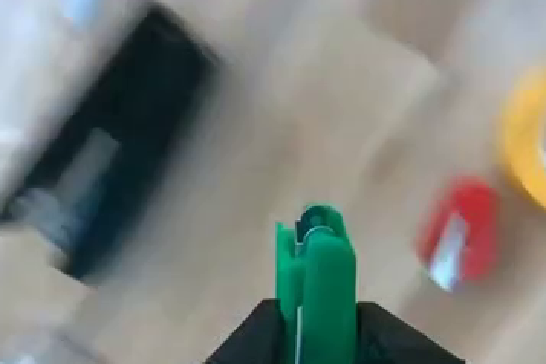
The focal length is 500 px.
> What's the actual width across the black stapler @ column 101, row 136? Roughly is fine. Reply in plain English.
About 0.05 m across.
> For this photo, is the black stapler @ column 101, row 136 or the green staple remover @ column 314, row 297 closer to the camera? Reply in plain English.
It looks like the green staple remover is nearer.
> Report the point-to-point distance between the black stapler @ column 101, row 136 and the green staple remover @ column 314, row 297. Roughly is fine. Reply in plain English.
0.15 m
